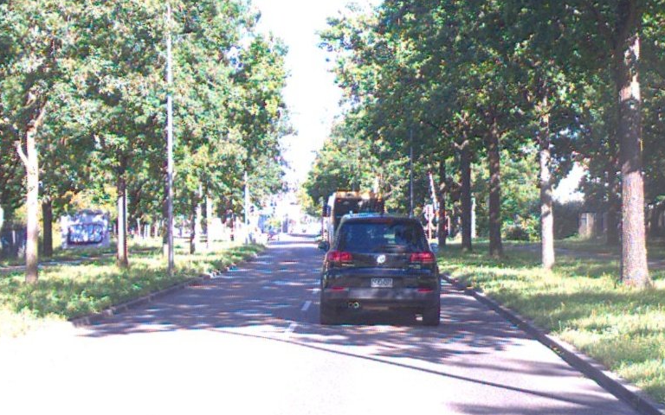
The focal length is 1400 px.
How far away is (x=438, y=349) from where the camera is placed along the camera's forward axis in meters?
17.3

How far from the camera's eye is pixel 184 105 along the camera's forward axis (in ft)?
136

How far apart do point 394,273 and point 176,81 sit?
2331cm

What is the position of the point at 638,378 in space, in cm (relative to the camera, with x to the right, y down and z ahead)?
(283, 151, 1277)

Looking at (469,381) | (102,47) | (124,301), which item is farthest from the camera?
(102,47)

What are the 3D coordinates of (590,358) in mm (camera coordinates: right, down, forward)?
(2827, 1581, 15173)

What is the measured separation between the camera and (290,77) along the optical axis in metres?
55.3

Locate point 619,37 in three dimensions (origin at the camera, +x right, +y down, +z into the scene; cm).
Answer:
(523, -296, 2522)

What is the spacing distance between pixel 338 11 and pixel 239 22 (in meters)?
5.42

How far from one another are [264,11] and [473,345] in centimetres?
3802

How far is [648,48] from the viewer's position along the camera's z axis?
26.8 m

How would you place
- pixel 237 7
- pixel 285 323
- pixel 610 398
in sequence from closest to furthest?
1. pixel 610 398
2. pixel 285 323
3. pixel 237 7

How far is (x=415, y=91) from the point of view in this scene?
52.9 meters

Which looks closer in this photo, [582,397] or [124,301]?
[582,397]

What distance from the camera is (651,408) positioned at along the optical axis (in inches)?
453

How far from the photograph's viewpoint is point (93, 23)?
34.5 meters

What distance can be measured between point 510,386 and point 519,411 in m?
1.71

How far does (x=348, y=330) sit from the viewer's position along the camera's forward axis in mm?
20078

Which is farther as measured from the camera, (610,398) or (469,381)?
(469,381)

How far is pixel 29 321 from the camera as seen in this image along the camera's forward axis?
69.7 feet

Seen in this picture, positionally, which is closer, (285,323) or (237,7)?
(285,323)

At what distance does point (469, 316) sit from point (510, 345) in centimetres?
577

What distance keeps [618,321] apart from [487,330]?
2.36 metres
